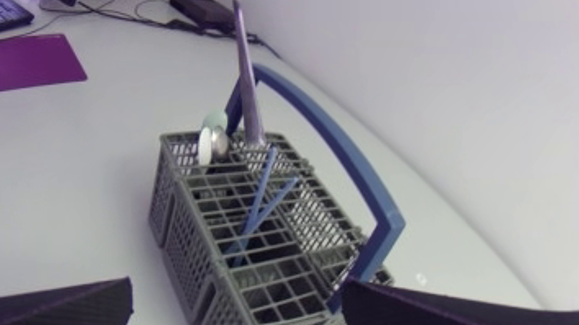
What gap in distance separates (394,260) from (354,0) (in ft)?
2.038

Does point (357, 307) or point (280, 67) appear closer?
point (357, 307)

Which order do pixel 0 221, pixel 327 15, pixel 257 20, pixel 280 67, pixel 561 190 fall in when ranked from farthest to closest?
1. pixel 257 20
2. pixel 280 67
3. pixel 327 15
4. pixel 561 190
5. pixel 0 221

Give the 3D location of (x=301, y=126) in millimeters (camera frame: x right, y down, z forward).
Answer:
(25, -72, 743)

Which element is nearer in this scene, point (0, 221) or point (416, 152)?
point (0, 221)

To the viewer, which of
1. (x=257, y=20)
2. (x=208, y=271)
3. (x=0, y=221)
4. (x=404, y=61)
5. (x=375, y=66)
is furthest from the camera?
(x=257, y=20)

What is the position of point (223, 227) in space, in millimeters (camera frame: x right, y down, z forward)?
(-51, 51, 283)

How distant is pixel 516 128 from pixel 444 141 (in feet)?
0.543

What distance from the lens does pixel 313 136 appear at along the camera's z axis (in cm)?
72.4

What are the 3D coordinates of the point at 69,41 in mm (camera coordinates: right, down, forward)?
(-477, -282, 693)

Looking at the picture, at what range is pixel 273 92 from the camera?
2.707 feet

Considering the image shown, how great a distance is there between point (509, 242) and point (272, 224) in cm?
59.6

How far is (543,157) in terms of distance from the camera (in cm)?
59.3

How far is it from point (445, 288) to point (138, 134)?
0.528 meters

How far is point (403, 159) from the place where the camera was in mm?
822

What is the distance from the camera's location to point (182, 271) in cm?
32.6

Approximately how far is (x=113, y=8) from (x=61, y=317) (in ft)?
3.638

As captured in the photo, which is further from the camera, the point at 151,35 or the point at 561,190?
the point at 151,35

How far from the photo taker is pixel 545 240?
0.600 m

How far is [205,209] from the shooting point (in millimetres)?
301

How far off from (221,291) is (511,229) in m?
0.643

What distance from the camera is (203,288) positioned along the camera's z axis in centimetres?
28.5

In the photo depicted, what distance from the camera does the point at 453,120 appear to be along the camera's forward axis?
2.370ft
